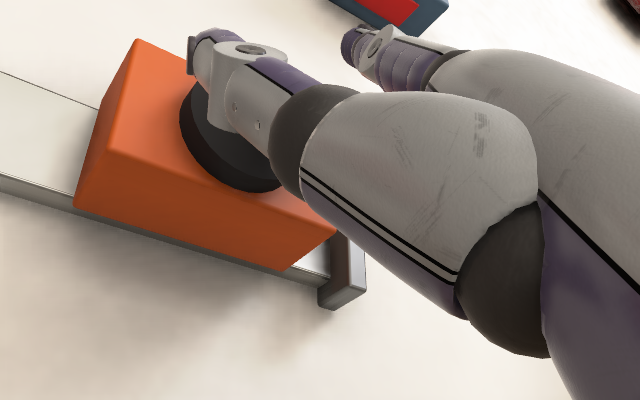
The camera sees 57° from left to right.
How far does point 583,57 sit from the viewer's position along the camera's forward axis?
75.0 centimetres

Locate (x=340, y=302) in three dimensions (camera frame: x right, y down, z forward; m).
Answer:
(0.010, 0.052, 0.297)

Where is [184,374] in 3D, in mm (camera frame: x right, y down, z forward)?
(-56, 72, 243)

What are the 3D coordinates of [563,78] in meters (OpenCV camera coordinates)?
(0.040, -0.020, 0.097)

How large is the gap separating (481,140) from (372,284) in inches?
9.88

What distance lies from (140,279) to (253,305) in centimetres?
5.5

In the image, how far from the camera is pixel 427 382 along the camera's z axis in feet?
1.049

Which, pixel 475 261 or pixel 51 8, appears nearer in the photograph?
pixel 475 261

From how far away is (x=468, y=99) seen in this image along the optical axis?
0.320 ft

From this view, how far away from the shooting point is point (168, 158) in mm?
219

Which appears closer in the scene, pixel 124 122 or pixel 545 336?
pixel 545 336

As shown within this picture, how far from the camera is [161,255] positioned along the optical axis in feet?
0.863

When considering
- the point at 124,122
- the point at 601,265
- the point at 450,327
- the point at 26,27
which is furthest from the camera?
the point at 450,327

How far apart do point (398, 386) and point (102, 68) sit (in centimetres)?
22.1

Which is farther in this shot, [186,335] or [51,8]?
[51,8]

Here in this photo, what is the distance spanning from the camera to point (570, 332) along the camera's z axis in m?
0.068

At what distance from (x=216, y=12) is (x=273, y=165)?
27.8 centimetres

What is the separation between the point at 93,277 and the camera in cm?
24.0

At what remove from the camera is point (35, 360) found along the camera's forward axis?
213 mm

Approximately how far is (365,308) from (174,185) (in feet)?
0.461

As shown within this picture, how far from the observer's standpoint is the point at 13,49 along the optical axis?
27.0 cm

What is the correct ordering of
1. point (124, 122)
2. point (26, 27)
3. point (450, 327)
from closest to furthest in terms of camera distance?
point (124, 122), point (26, 27), point (450, 327)

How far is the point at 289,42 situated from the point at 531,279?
34.4 cm
